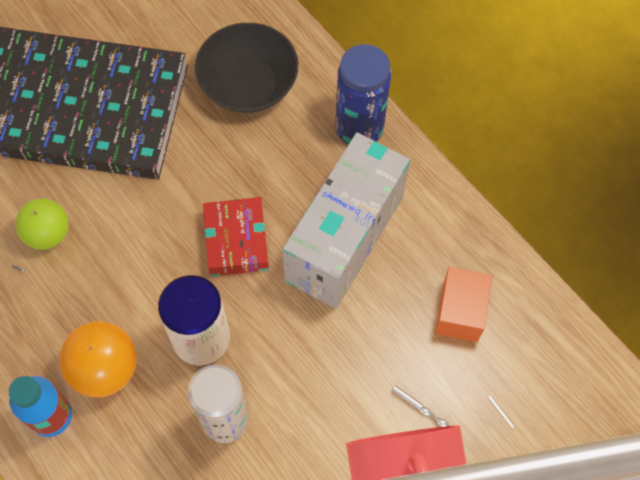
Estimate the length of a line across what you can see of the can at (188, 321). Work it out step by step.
True size ≈ 6.1 cm
Edges: (166, 329), (223, 310)
Apparent size = √((223 − 166)² + (329 − 310)²) = 60 px
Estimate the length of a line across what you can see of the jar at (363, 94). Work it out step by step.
True size ≈ 5.9 cm
Edges: (337, 93), (388, 95)
Apparent size = √((388 − 337)² + (95 − 93)²) = 51 px
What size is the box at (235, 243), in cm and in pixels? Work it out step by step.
True size ≈ 8.8 cm
Edges: (231, 200), (239, 273)
Apparent size = √((239 − 231)² + (273 − 200)²) = 73 px
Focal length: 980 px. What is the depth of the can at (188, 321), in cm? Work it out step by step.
Distance from the camera = focal length × true size ÷ apparent size = 980 × 6.1 ÷ 60 = 99.6 cm
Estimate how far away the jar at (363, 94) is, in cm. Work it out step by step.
Distance from the camera = focal length × true size ÷ apparent size = 980 × 5.9 ÷ 51 = 113.4 cm
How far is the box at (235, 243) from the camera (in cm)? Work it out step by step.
Distance from the camera = focal length × true size ÷ apparent size = 980 × 8.8 ÷ 73 = 118.1 cm
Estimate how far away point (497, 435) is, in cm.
108.8
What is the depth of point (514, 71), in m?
2.035
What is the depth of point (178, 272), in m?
1.161
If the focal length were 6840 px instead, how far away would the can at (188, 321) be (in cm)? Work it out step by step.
Distance from the camera = focal length × true size ÷ apparent size = 6840 × 6.1 ÷ 60 = 695.4 cm
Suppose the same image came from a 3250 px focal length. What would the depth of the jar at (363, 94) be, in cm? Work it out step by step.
Distance from the camera = focal length × true size ÷ apparent size = 3250 × 5.9 ÷ 51 = 376.0 cm
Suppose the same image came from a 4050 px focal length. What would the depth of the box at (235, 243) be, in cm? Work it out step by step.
Distance from the camera = focal length × true size ÷ apparent size = 4050 × 8.8 ÷ 73 = 488.2 cm
